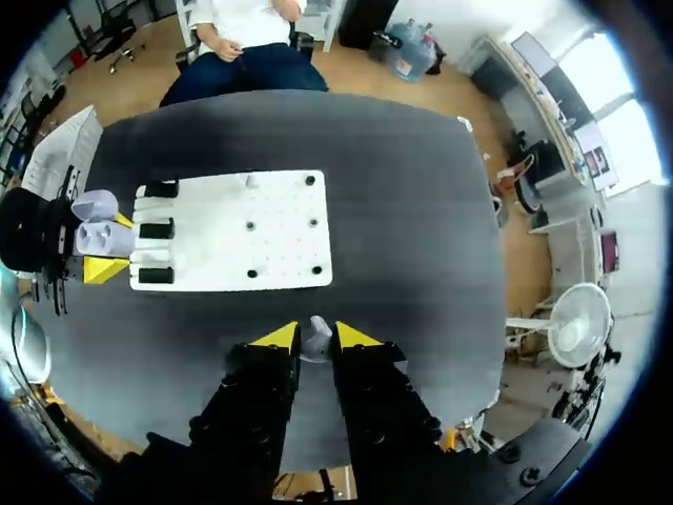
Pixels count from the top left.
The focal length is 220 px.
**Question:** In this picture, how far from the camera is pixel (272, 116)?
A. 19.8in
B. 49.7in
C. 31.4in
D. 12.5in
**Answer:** D.

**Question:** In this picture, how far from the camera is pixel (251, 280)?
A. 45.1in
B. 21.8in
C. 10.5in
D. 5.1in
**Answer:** C.

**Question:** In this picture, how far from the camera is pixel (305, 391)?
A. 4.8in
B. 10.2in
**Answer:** B.

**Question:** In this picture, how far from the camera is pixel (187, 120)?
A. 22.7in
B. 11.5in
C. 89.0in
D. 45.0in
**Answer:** B.

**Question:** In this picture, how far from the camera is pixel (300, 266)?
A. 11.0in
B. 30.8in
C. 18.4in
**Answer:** A.

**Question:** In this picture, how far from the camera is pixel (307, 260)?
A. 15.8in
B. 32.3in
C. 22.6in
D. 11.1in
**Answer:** D.

